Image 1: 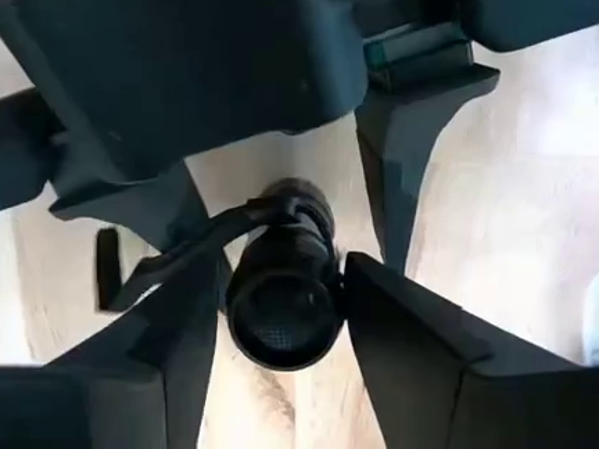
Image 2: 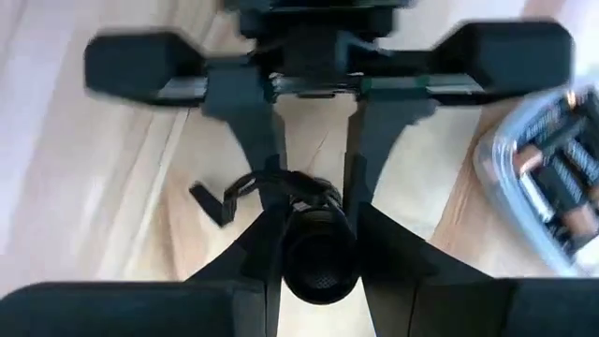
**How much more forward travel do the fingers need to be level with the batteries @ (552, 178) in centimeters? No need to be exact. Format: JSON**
{"answer_cm": 7}

